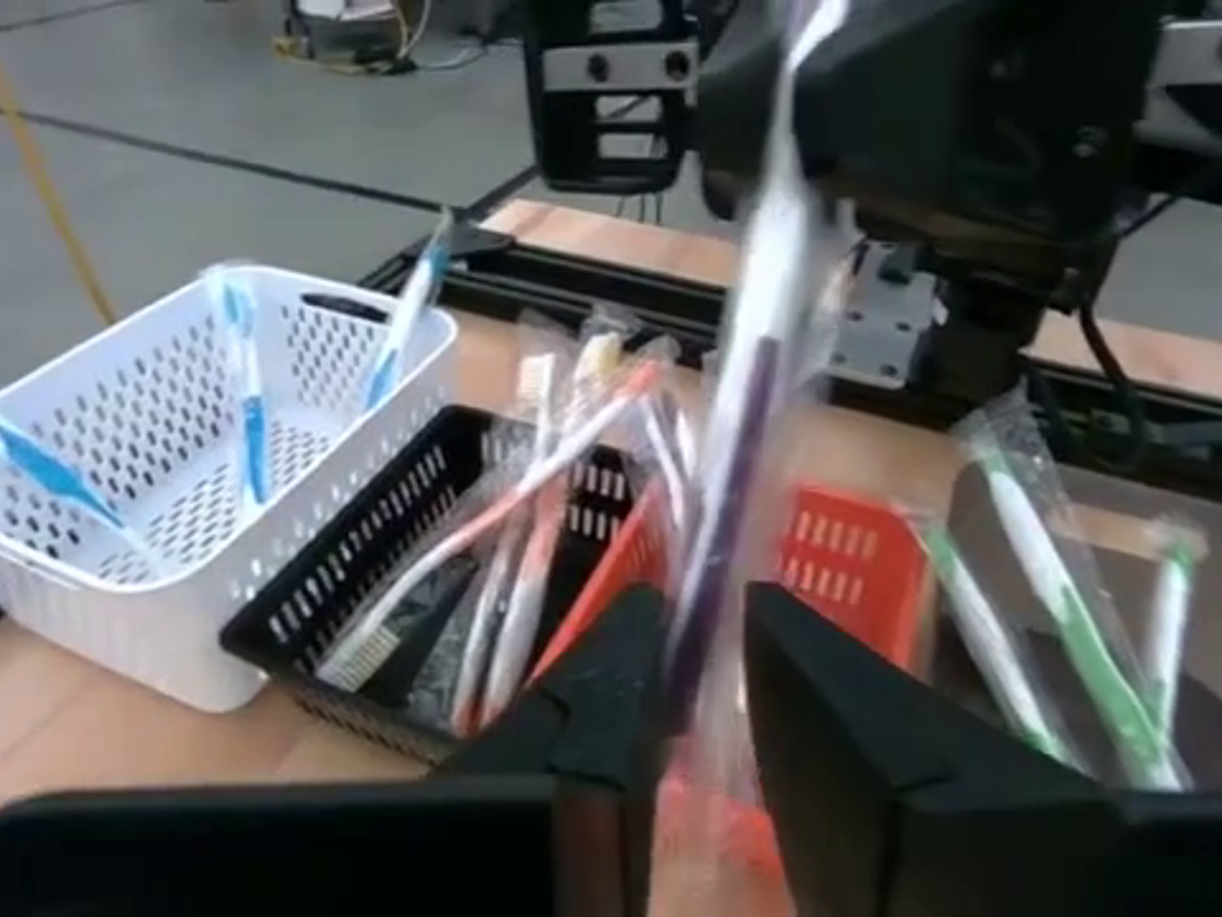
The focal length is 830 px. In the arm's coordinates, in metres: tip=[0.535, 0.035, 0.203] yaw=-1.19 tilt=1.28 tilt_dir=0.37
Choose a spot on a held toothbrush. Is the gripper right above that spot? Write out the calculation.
Held toothbrush: pixel (749, 383)
Where the gripper would land: (698, 610)
Offset right in the picture ≈ 0.005 m
Offset up in the picture ≈ 0.012 m
Picture right, in the arm's axes = (cos(yaw), sin(yaw)) = (cos(-1.19), sin(-1.19)) = (0.372, -0.928)
Picture up, in the arm's axes = (-sin(yaw), cos(yaw)) = (0.928, 0.372)
Move = offset right * picture right + offset up * picture up = 0.005 * (0.372, -0.928) + 0.012 * (0.928, 0.372) = (0.013, 0.000) m
Goal = tip + move = (0.535, 0.035) + (0.013, 0.000) = (0.548, 0.035) m
Length of the move = sqrt(0.013^2 + 0.000^2) = 0.013 m
Lined up (within 0.02 m)? 0.013 < 0.02, so yes
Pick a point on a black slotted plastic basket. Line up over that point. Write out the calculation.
Black slotted plastic basket: pixel (413, 599)
Where the gripper would land: (698, 610)
Offset right in the picture ≈ -0.086 m
Offset up in the picture ≈ 0.152 m
Picture right, in the arm's axes = (cos(yaw), sin(yaw)) = (cos(-1.19), sin(-1.19)) = (0.372, -0.928)
Picture up, in the arm's axes = (-sin(yaw), cos(yaw)) = (0.928, 0.372)
Move = offset right * picture right + offset up * picture up = -0.086 * (0.372, -0.928) + 0.152 * (0.928, 0.372) = (0.109, 0.136) m
Goal = tip + move = (0.535, 0.035) + (0.109, 0.136) = (0.644, 0.171) m
Length of the move = sqrt(0.109^2 + 0.136^2) = 0.174 m
Lined up before moving (within 0.02 m)? 0.174 >= 0.02, so no
